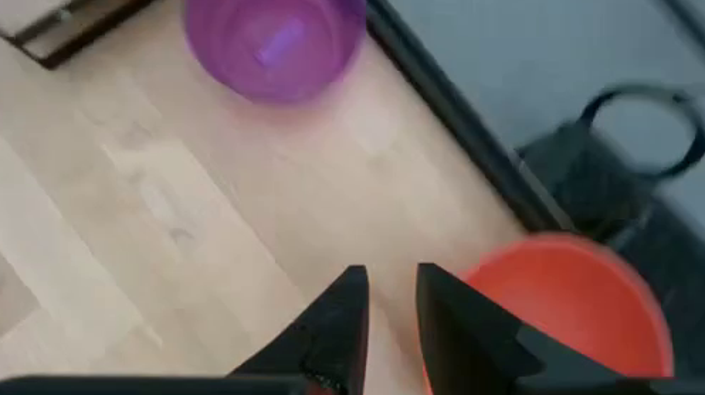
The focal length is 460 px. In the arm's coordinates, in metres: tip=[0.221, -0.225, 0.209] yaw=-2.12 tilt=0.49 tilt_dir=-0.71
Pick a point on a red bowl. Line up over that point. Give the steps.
Red bowl: pixel (570, 317)
Going straight down, the gripper lands at: (333, 270)
Error right in the image ≈ 0.161 m
Error up in the image ≈ -0.033 m
Image right, in the arm's axes = (cos(yaw), sin(yaw)) = (cos(-2.12), sin(-2.12)) = (-0.522, -0.853)
Image up, in the arm's axes = (-sin(yaw), cos(yaw)) = (0.853, -0.522)
Move = error right × image right + error up × image up = 0.161 × (-0.522, -0.853) + (-0.033) × (0.853, -0.522) = (-0.112, -0.120) m
Goal = tip + move = (0.221, -0.225) + (-0.112, -0.120) = (0.109, -0.345) m
Length of the move = √((-0.112)² + (-0.120)²) = 0.164 m
Lined up before moving (within 0.02 m)? 0.164 ≥ 0.02, so no
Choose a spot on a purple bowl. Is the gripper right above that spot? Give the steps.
Purple bowl: pixel (275, 17)
Going straight down, the gripper lands at: (333, 270)
Error right in the image ≈ -0.043 m
Error up in the image ≈ 0.181 m
Image right, in the arm's axes = (cos(yaw), sin(yaw)) = (cos(-2.12), sin(-2.12)) = (-0.522, -0.853)
Image up, in the arm's axes = (-sin(yaw), cos(yaw)) = (0.853, -0.522)
Move = error right × image right + error up × image up = -0.043 × (-0.522, -0.853) + 0.181 × (0.853, -0.522) = (0.177, -0.058) m
Goal = tip + move = (0.221, -0.225) + (0.177, -0.058) = (0.398, -0.283) m
Length of the move = √(0.177² + (-0.058)²) = 0.186 m
Lined up (within 0.02 m)? 0.186 ≥ 0.02, so no
